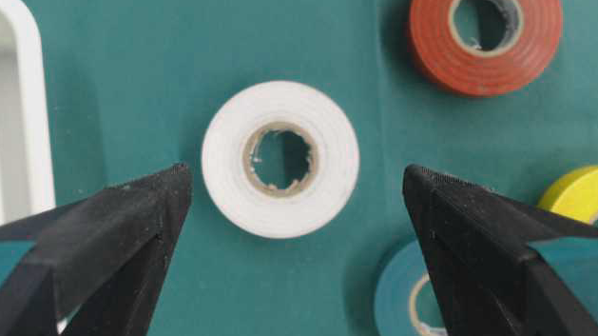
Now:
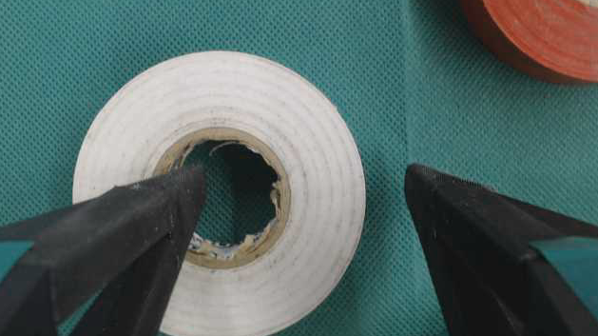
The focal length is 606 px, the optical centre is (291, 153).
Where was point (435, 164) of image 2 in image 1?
[398, 142]
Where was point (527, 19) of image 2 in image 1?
[442, 62]
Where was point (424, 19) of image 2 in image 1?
[390, 62]
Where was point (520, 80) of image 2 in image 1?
[444, 95]
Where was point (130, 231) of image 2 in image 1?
on the gripper
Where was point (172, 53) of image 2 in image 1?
[251, 82]
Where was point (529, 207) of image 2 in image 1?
on the gripper
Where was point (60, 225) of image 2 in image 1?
on the gripper
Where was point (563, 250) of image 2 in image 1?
on the gripper
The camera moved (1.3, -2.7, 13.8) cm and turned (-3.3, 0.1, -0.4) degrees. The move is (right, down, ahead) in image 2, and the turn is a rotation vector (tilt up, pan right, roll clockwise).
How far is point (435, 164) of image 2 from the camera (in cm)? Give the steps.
In image 1: (398, 142)
Lens distortion: small
Corrected for the turn = (398, 142) rotated by (3.3, -0.1, 0.4) degrees = (397, 108)
Disparity in y = 108 − 164 = -56 px
Pixels from centre = 108 − 153 = -45 px
Depth = (focal length × move down − pixels from centre × move ahead) / disparity = (606 × (-2.7) − (-45) × 13.8) / (-56) = (-1636.2 − (-621)) / (-56) = -1015.2 / (-56) = 18.1 cm
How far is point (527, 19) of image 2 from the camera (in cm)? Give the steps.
In image 1: (442, 62)
Lens distortion: small
Corrected for the turn = (442, 62) rotated by (3.3, -0.1, 0.4) degrees = (443, 27)
Disparity in x = 443 − 527 = -84 px
Pixels from centre = 443 − 291 = 152 px
Depth = (focal length × move right − pixels from centre × move ahead) / disparity = (606 × 1.3 − 152 × 13.8) / (-84) = (787.8 − 2097.6) / (-84) = -1309.8 / (-84) = 15.6 cm
